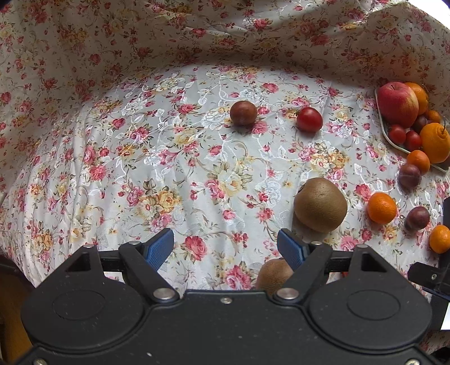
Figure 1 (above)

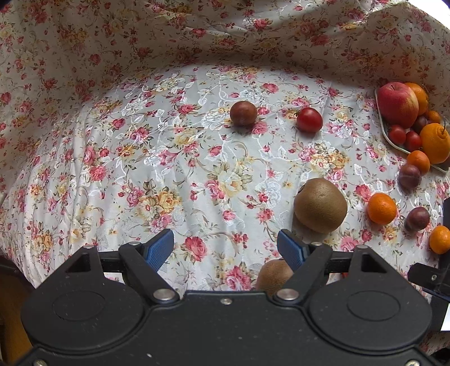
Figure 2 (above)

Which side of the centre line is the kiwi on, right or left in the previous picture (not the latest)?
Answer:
right
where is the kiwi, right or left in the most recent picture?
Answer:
right
